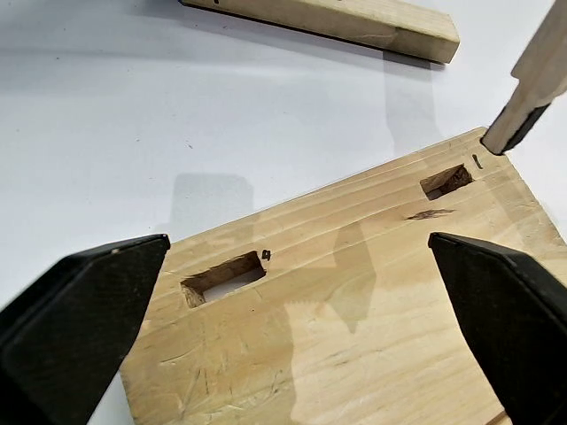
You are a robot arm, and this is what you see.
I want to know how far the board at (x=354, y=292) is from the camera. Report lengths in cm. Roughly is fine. 13
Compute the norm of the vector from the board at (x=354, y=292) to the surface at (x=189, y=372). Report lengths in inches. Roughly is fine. 3
